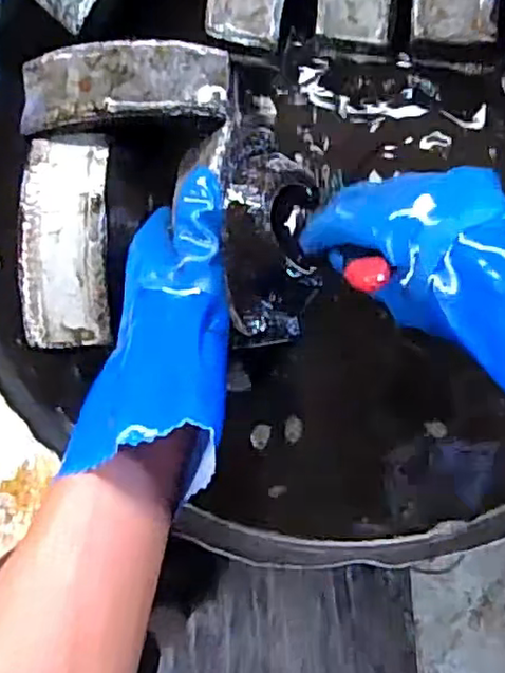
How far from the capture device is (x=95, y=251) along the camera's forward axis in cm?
48.2

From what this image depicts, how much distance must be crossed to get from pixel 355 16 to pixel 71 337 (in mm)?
308

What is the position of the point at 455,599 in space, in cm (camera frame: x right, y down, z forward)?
(22.9, 29.1, 76.7)

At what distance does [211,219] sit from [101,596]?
232 millimetres

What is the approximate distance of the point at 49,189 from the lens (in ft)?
1.618

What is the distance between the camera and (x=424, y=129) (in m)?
0.493

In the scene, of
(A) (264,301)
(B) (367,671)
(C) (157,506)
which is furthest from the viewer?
(B) (367,671)

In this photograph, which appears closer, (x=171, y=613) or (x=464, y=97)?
(x=464, y=97)

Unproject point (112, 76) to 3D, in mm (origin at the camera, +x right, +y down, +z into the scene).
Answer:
(-101, -190, 491)

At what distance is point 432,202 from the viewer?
0.364 meters

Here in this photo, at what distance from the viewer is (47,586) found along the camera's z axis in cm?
33.6

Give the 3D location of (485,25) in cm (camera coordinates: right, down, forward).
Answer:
(16.4, -22.0, 44.7)

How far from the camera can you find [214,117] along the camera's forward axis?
494mm

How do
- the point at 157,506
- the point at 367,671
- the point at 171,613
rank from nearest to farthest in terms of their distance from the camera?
1. the point at 157,506
2. the point at 171,613
3. the point at 367,671

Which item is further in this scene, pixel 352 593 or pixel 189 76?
pixel 352 593

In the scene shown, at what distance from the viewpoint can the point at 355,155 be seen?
1.654 feet

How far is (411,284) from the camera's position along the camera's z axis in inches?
14.32

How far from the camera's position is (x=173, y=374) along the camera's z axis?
1.269 feet

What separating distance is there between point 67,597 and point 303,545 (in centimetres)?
17.7

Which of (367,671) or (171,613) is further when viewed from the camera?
(367,671)

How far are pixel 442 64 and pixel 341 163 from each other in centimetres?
11.2

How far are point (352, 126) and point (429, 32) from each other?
88 millimetres

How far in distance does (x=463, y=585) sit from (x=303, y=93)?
1.859 feet
